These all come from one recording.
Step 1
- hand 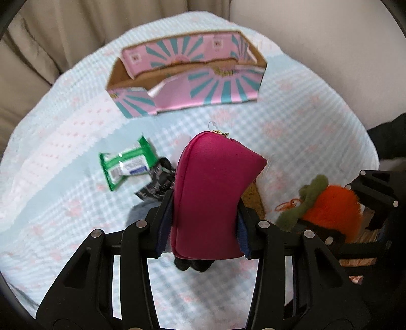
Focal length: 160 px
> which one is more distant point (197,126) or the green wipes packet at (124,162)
point (197,126)
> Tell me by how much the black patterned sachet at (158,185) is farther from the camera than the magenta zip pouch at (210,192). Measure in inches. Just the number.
5.1
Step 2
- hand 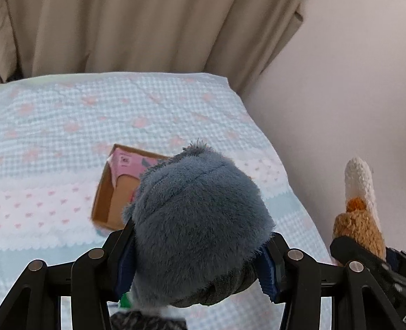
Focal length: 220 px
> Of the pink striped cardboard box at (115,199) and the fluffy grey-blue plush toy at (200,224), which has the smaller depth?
fluffy grey-blue plush toy
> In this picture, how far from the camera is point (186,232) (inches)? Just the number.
3.5
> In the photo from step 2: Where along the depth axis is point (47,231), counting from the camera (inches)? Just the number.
14.2
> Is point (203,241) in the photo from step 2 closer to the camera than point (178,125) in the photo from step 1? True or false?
True
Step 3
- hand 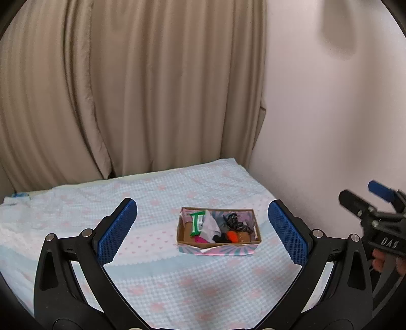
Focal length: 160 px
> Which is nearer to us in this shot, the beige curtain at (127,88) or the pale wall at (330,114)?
pale wall
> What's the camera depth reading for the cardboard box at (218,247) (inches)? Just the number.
20.5
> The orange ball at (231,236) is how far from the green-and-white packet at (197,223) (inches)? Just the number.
6.0
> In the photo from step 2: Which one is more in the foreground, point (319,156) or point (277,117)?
point (319,156)
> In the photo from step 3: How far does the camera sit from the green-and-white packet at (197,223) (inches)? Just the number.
23.7
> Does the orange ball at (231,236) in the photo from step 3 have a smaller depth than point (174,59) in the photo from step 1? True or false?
False
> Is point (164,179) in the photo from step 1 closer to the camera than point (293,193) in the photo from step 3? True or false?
True
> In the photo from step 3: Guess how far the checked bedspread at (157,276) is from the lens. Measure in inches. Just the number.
18.2
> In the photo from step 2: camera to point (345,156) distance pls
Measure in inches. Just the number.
25.6
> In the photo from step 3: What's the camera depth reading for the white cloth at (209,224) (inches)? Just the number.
23.5
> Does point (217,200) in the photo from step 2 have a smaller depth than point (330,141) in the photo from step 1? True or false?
True
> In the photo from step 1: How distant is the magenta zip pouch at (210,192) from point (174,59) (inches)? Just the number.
15.6
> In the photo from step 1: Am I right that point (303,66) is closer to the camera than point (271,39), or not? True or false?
True
